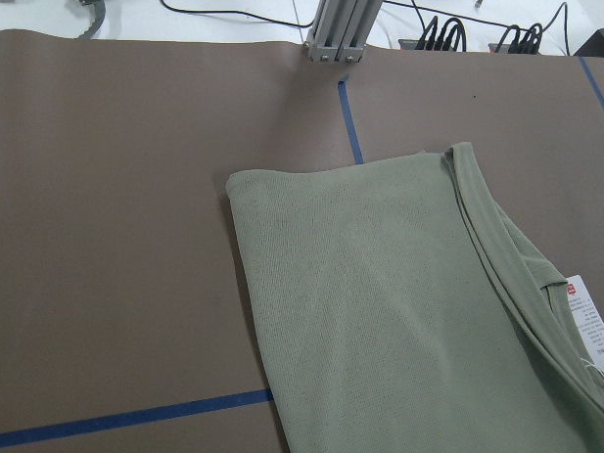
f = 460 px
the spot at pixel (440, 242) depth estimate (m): 0.49
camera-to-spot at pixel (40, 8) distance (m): 0.64
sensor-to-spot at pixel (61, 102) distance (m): 0.47
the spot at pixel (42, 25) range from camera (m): 0.63
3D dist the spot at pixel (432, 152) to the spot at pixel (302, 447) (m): 0.36
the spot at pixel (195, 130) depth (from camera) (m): 0.49
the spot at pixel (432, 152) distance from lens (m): 0.55
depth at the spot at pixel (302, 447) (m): 0.37
